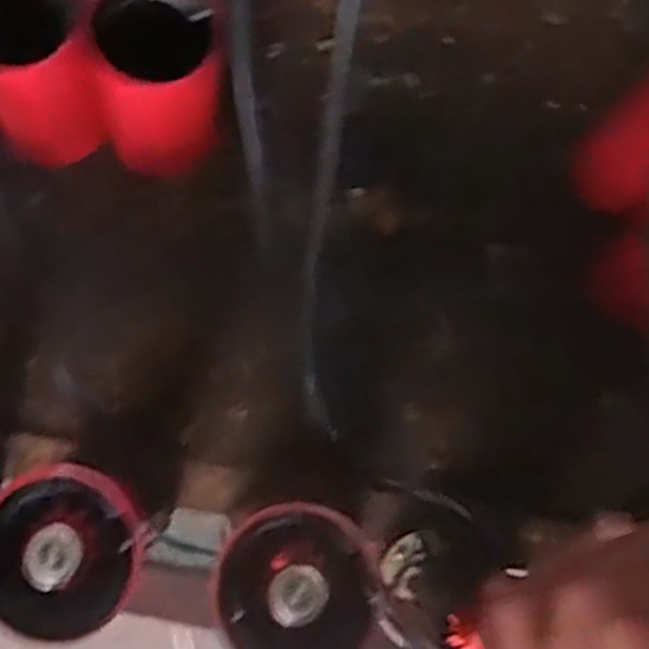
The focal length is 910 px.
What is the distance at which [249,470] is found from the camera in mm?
606

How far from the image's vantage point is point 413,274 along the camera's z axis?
0.651m

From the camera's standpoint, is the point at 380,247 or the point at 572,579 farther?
the point at 380,247

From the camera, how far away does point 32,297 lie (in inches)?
23.49

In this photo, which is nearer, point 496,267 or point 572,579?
point 572,579

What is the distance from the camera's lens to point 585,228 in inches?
25.85

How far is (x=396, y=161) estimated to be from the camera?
65.7 centimetres

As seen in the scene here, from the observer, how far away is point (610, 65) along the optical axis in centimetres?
70.1

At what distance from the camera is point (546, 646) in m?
0.320

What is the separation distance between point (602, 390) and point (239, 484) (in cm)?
24.7

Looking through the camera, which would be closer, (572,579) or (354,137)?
(572,579)

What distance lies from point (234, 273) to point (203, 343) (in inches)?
2.08

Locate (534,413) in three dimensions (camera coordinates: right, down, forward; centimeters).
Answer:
(13.7, 5.6, 63.7)

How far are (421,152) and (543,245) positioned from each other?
10.7 centimetres

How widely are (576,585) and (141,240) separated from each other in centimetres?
40.3

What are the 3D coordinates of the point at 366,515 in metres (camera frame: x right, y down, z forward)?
(0.024, 0.120, 0.608)

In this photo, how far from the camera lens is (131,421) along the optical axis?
599 millimetres

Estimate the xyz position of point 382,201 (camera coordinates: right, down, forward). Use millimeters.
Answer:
(40, -89, 655)

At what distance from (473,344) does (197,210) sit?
0.212 meters

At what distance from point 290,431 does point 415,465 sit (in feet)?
0.281

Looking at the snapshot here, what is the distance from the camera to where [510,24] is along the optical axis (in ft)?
2.245
